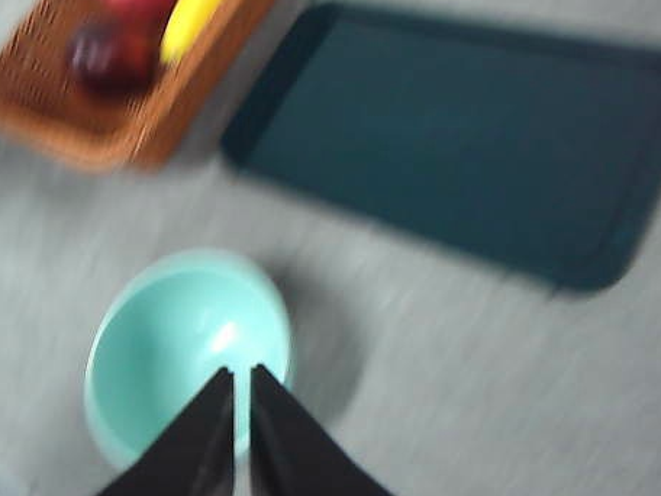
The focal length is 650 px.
the dark green tray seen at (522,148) offset from the jaw tips along pointing direction: 27 cm
fingertip-to-dark green tray lateral offset: right: 16 cm
the teal bowl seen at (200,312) horizontal side vs hand: left
TCP to the teal bowl along tool axis: 24 cm
